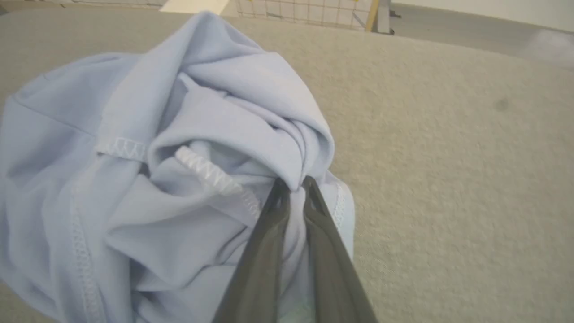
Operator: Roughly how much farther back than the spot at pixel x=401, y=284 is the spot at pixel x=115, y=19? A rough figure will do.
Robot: 15 cm
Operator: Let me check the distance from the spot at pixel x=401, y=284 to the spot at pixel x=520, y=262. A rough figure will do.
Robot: 9 cm
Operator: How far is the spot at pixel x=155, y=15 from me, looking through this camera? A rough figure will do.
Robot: 30 cm
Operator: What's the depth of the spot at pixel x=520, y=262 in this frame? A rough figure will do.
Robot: 15 cm
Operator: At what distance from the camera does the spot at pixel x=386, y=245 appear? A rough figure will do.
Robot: 16 cm
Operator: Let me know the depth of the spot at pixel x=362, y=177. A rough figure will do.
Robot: 18 cm
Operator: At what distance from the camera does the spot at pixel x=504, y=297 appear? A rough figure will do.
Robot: 14 cm
